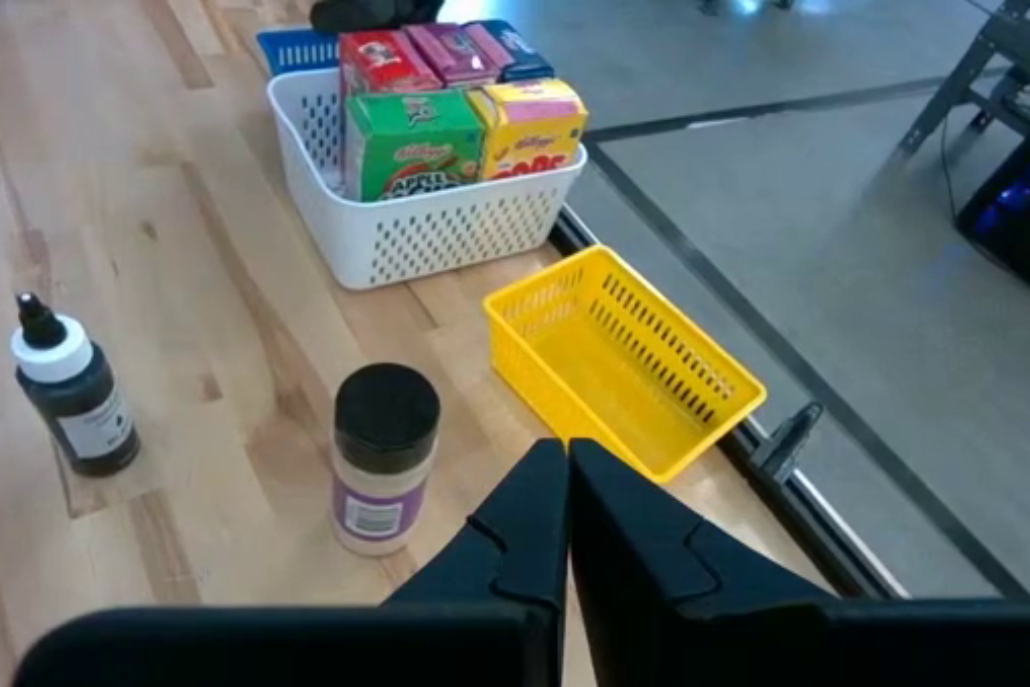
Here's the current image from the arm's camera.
To look directly at the black dropper bottle at pixel column 63, row 371, should a person sharing the camera's viewpoint turn left or right?
left

If the dark-lidded jar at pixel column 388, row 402 were pushed toward the left edge of the photo, would it get horizontally farther from the black dropper bottle at pixel column 63, row 371?
no

